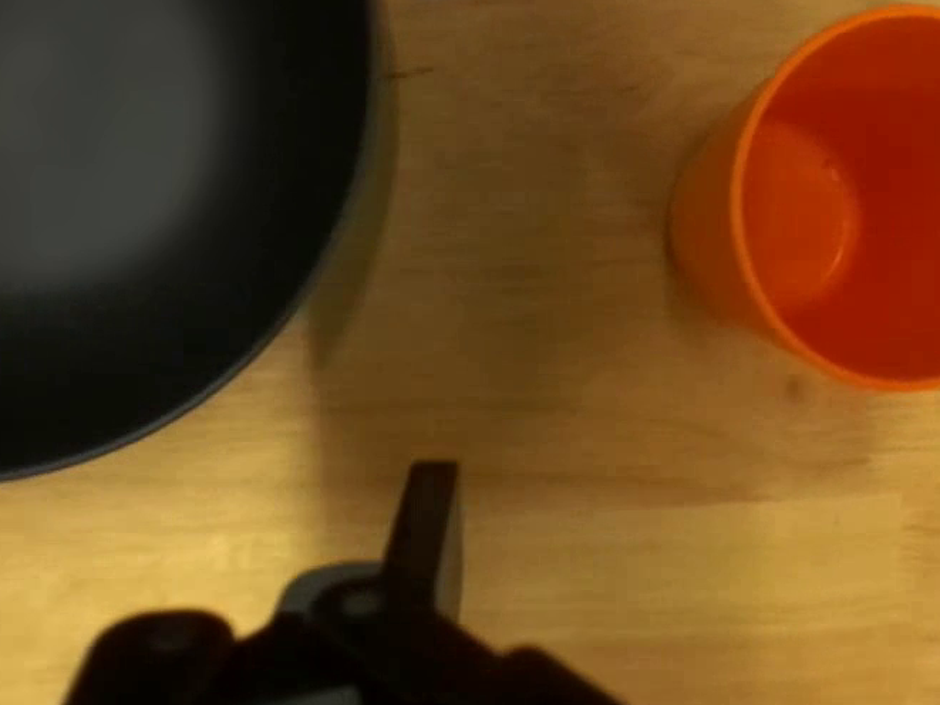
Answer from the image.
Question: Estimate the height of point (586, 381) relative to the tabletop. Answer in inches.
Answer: 0.0 inches

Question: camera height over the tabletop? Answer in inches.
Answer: 11.5 inches

